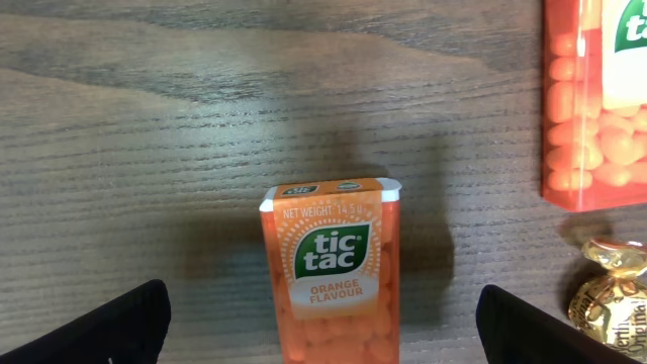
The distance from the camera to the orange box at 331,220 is 8.9 centimeters.
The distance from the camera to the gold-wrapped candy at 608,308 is 10.2 centimeters.
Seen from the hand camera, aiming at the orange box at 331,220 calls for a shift up.
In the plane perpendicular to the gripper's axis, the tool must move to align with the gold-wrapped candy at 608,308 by 9.1 centimeters right and 0.6 centimeters down.
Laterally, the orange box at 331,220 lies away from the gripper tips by 0.3 centimeters right.
